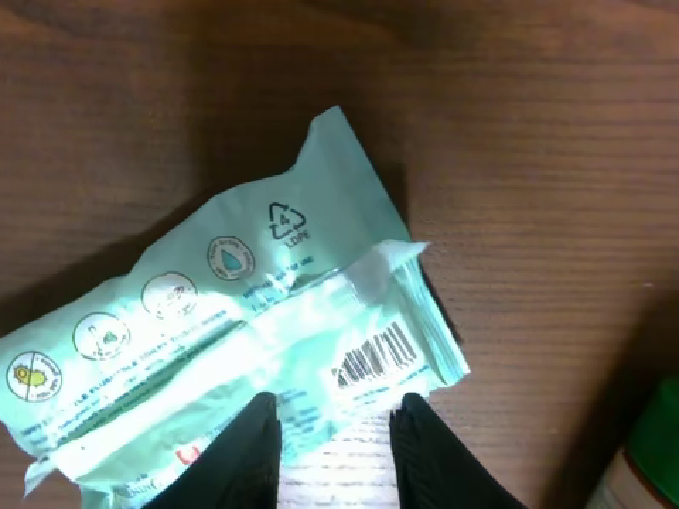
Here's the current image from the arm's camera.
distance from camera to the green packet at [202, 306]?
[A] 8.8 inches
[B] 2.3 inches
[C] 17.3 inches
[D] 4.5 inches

[D] 4.5 inches

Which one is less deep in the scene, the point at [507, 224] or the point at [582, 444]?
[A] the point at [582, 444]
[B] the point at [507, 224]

[B] the point at [507, 224]

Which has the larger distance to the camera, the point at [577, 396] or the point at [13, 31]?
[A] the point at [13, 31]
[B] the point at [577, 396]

[B] the point at [577, 396]

